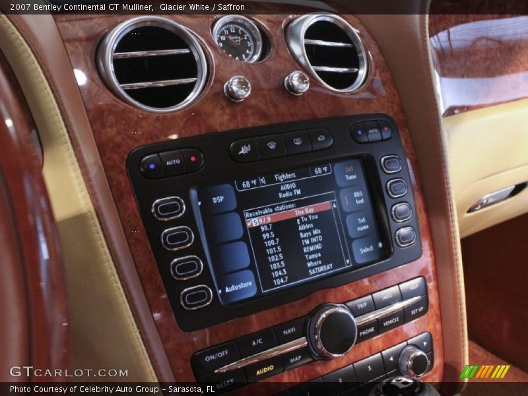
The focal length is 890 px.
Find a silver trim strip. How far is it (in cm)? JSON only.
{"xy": [265, 355], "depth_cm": 73.2}
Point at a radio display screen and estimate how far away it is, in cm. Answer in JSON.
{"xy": [288, 228], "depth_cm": 75.1}
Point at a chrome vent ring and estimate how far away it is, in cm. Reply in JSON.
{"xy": [153, 64], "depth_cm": 72.4}
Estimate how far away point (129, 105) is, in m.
0.704
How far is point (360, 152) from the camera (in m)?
0.797
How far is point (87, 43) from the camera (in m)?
0.701
